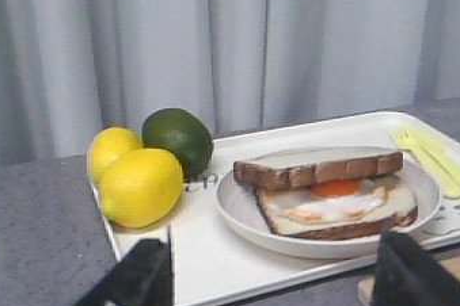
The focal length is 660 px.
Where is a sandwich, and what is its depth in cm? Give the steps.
Position in the image: (329, 192)
Edge pixels: (256, 200), (409, 187)
Span in the image = √((409 − 256)² + (200 − 187)²) = 154 px
Actual span ≈ 13.8 cm
Depth = focal length × actual span ÷ span in the image = 660 × 13.8 ÷ 154 = 59.1 cm
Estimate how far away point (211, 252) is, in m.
0.552
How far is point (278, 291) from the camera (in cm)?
50.4
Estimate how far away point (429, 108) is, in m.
0.837
